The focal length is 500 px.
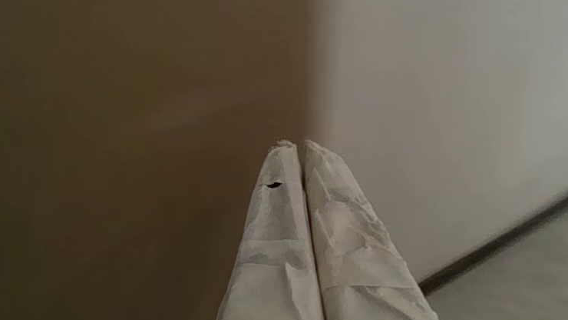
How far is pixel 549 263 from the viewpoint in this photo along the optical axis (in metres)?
0.898

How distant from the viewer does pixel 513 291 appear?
2.810 ft

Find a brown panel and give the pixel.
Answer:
(32,132)

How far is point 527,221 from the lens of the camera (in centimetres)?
96.0

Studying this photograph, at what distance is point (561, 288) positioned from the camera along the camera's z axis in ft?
2.828

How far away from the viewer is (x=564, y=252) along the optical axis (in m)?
0.914

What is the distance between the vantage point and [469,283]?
86.8 cm

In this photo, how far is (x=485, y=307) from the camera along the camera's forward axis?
32.84 inches

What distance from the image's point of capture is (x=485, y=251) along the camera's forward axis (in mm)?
915
